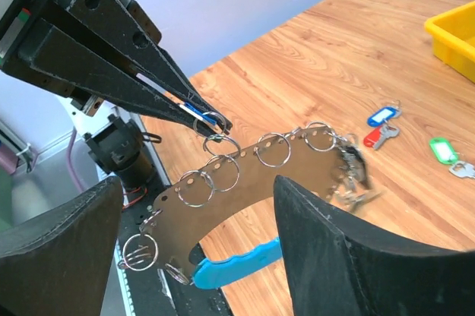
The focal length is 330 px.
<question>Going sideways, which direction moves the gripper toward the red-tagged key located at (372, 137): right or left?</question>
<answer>Right</answer>
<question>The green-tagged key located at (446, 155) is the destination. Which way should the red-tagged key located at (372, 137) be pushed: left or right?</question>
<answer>Right</answer>
